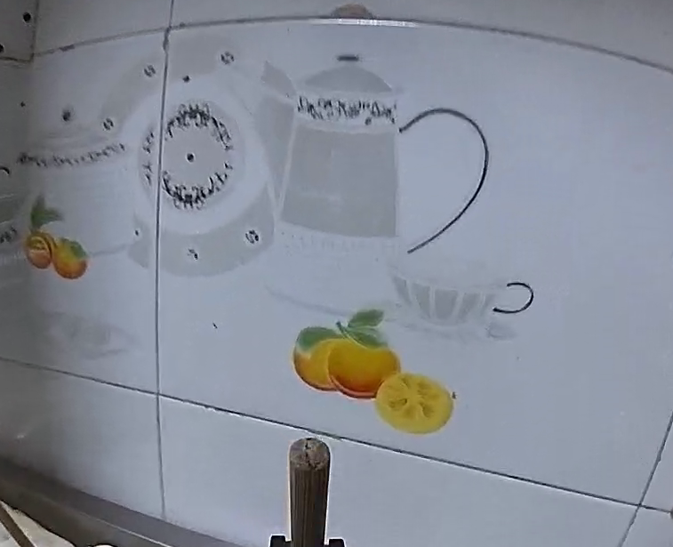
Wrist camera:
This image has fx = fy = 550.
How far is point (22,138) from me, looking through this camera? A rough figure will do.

Approximately 14 in

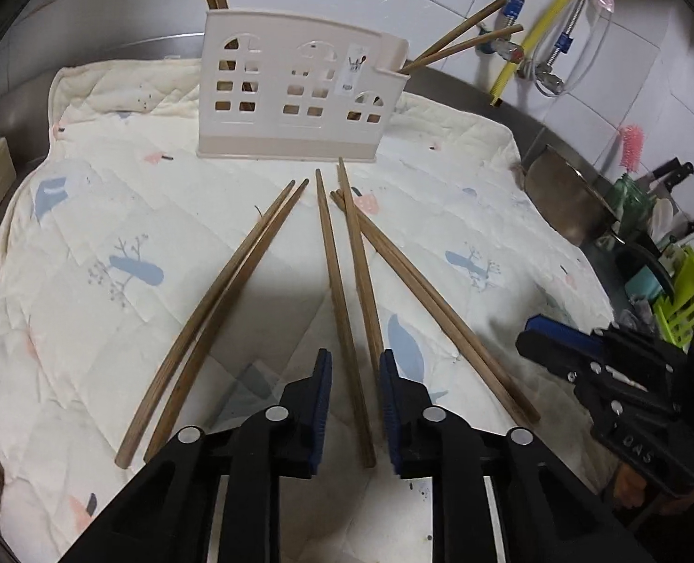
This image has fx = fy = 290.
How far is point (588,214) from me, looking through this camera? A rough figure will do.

Approximately 12 in

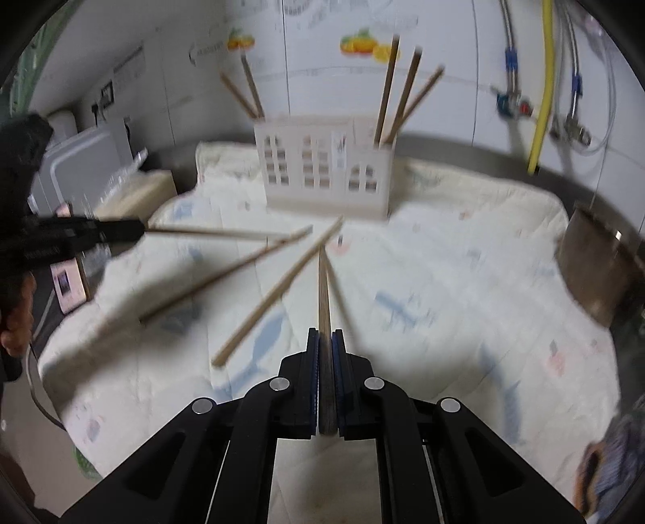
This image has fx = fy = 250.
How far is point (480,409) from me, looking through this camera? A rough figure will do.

Approximately 5 in

